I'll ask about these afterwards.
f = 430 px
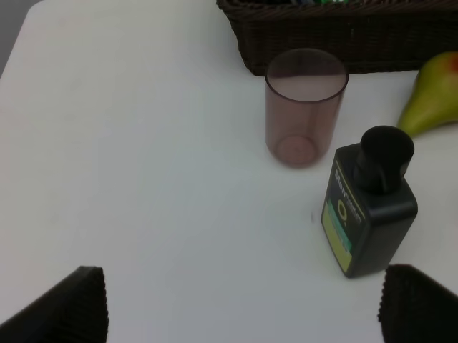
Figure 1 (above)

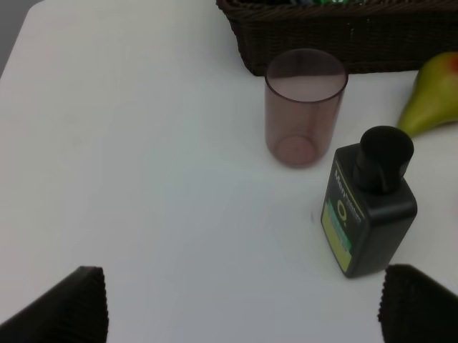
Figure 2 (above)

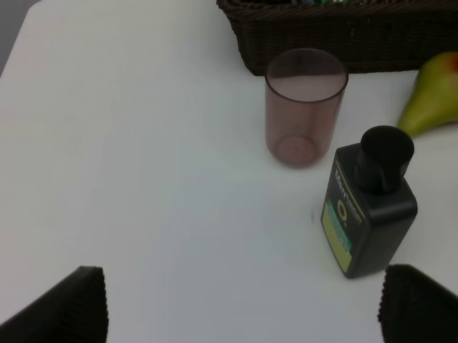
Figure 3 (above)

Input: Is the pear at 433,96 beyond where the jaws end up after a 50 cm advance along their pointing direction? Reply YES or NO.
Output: NO.
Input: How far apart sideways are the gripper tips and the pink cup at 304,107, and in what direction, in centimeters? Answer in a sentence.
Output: The arm's lateral step to align the jaws with the pink cup at 304,107 is 5.3 cm to the right.
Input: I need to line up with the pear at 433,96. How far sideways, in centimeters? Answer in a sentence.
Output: I need to move sideways to line up with the pear at 433,96, and the move is 18.0 cm to the right.
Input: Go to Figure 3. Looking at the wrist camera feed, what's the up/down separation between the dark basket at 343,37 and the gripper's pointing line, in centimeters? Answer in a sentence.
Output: To line the gripper up with the dark basket at 343,37 in its own frame, it must move 3.2 cm up.
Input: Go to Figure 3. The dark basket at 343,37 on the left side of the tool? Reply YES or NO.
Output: NO.
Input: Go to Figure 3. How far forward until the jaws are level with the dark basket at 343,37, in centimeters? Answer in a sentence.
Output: The axial distance from the jaws to the dark basket at 343,37 is 34.3 cm.
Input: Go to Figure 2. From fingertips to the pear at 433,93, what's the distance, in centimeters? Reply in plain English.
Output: Straight-line range from the fingertips to the pear at 433,93: 34.5 cm.
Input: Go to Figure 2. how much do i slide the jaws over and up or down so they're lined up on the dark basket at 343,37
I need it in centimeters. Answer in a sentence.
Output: Pointing the fingers straight at the dark basket at 343,37 calls for a shift of 10.7 cm to the right and 3.2 cm up.
